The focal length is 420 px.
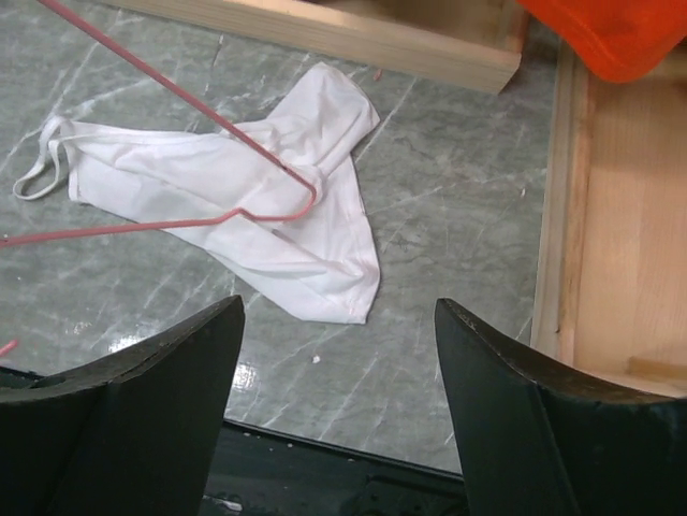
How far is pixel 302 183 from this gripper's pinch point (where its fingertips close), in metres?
0.257

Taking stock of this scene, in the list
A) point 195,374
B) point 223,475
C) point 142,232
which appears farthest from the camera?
point 142,232

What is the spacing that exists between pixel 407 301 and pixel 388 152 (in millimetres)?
150

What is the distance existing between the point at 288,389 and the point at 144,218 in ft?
0.694

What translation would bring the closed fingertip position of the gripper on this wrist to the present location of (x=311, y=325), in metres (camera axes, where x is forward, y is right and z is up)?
(0.254, -0.033, -0.048)

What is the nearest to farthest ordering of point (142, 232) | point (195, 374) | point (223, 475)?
point (195, 374), point (223, 475), point (142, 232)

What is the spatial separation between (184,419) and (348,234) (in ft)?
1.015

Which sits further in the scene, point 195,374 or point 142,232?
point 142,232

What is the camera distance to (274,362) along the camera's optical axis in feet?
1.309

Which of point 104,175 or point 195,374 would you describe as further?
point 104,175

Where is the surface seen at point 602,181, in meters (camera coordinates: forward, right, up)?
(0.421, 0.253, 0.075)

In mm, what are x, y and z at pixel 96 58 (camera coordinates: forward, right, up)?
(429, -263, 202)

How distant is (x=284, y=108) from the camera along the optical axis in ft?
1.388

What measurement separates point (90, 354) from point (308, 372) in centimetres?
20.8

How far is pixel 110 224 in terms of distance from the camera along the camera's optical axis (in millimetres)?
410

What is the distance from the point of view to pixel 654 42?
268 millimetres

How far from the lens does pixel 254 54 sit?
1.422ft

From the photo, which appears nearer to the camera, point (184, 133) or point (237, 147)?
point (237, 147)

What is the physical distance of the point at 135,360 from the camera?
0.291 feet

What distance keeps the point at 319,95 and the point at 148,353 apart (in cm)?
37.2

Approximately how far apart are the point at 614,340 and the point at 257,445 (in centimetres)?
35.4

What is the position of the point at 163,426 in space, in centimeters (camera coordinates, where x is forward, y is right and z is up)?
(8.9, -4.0, -3.6)

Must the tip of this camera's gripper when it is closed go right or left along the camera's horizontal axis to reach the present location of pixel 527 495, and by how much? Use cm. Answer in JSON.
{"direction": "right", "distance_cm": 3.6}

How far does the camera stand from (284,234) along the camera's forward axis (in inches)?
15.69

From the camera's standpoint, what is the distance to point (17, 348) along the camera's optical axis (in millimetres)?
395

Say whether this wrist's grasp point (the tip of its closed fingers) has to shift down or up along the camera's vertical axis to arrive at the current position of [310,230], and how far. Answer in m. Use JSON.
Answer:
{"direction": "up", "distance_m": 0.043}

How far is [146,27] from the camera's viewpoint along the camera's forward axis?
1.424 feet
